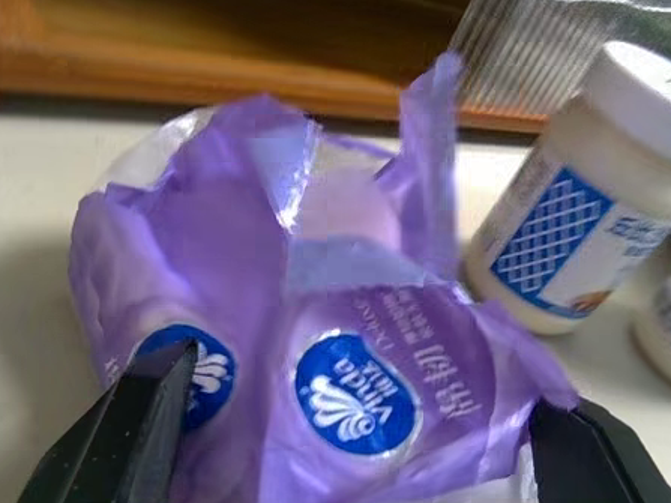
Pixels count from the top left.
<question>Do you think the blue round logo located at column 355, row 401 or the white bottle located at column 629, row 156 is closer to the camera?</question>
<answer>the blue round logo</answer>
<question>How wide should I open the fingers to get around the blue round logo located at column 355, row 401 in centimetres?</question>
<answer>approx. 2cm</answer>
